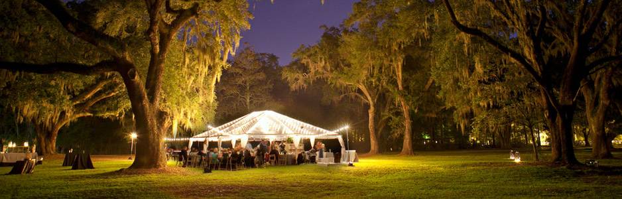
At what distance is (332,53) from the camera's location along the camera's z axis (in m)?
28.5

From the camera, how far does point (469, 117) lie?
2916cm

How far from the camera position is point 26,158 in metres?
11.8

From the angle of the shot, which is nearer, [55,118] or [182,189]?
[182,189]

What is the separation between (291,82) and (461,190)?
76.3ft

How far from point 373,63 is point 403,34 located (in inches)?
132

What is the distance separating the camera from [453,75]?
727 inches

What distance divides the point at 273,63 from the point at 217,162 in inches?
1243

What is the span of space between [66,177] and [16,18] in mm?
7384

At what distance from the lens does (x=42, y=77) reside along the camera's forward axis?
1516 cm

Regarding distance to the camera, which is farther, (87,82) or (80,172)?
(87,82)

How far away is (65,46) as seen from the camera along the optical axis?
624 inches

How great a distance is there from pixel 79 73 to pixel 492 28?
14.6 meters

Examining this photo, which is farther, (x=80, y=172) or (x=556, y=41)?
(x=556, y=41)

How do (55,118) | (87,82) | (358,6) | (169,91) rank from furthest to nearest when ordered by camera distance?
(358,6) > (55,118) > (87,82) > (169,91)

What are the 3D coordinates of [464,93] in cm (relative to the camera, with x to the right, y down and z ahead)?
(727, -30, 1894)

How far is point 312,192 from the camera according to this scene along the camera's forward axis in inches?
286

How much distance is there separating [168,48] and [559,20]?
1414cm

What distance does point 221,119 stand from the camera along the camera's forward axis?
3712cm

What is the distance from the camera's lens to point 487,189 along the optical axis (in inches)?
296

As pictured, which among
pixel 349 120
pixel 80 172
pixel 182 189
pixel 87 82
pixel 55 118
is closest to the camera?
pixel 182 189

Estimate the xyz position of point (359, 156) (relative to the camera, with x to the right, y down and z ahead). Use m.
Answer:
(3.29, 3.89, 27.39)

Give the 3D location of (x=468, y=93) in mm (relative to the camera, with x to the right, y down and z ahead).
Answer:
(7320, -293, 18578)
